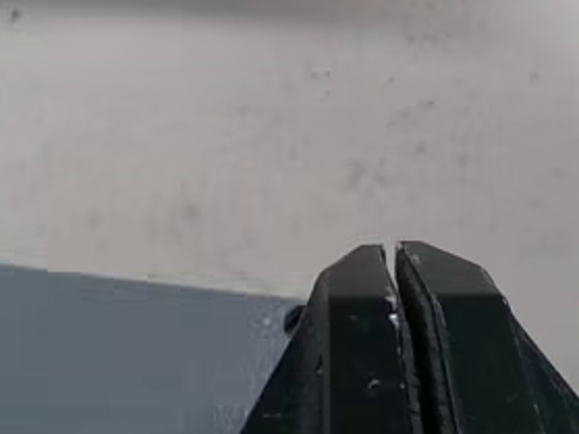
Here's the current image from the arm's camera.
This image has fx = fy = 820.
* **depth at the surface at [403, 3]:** 276 mm
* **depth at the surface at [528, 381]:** 68 mm
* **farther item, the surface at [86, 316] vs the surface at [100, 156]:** The surface at [100, 156]
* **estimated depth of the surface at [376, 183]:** 222 mm
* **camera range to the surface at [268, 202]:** 214 mm
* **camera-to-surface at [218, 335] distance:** 120 mm
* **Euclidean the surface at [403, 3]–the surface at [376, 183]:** 85 mm
